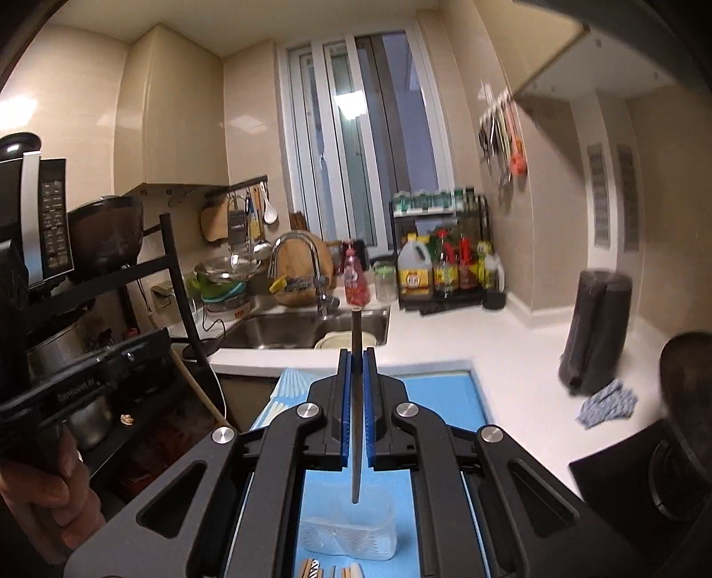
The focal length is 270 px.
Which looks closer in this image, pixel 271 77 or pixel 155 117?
pixel 155 117

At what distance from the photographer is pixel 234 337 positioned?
1056 mm

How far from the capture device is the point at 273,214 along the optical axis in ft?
3.961

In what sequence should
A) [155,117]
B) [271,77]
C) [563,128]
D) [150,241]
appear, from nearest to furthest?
[563,128] → [155,117] → [150,241] → [271,77]

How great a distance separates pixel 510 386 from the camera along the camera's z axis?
0.505m

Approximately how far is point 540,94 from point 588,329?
65.0 cm

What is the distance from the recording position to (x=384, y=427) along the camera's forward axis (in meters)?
0.073

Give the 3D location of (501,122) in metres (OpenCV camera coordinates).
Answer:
(0.451, -0.524, 0.635)

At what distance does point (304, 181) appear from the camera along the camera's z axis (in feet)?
4.195

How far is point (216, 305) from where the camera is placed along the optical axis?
1.147 metres

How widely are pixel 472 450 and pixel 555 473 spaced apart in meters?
0.411

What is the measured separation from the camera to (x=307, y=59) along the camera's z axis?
107.5cm

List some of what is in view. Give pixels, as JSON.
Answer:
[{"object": "dark chopstick", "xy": [356, 423]}]

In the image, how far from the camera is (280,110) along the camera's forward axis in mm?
1102

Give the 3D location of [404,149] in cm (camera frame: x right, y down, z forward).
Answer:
(22.9, -66.5, 114.0)

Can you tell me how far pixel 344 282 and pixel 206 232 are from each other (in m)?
0.791

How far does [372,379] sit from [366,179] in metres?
1.258

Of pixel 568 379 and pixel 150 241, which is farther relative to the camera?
pixel 150 241
